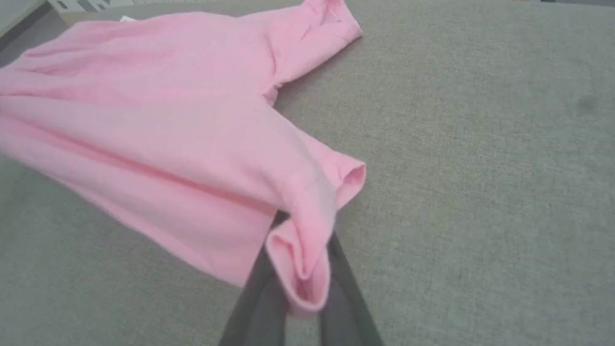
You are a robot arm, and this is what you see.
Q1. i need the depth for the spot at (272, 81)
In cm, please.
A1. 23.7 centimetres

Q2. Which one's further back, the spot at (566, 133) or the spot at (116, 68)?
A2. The spot at (116, 68)

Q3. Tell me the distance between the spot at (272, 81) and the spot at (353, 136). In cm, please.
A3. 7.8 centimetres

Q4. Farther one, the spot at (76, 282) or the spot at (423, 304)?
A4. The spot at (76, 282)

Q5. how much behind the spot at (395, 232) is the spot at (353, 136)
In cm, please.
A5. 4.1 centimetres

